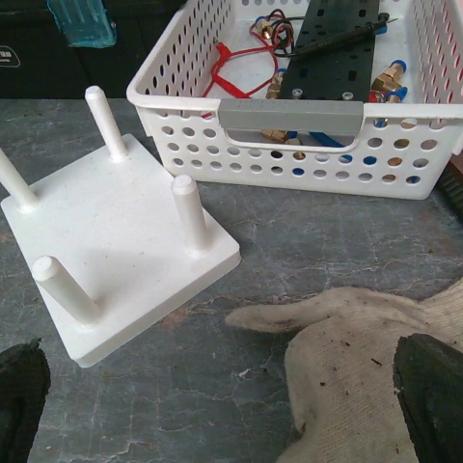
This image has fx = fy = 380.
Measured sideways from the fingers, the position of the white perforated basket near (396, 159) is 115 mm right.
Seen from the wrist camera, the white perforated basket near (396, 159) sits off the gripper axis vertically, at 7 mm up.
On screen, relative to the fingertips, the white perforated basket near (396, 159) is higher.
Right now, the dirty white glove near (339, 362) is 93 mm from the gripper tips.
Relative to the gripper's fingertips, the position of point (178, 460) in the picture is lower.
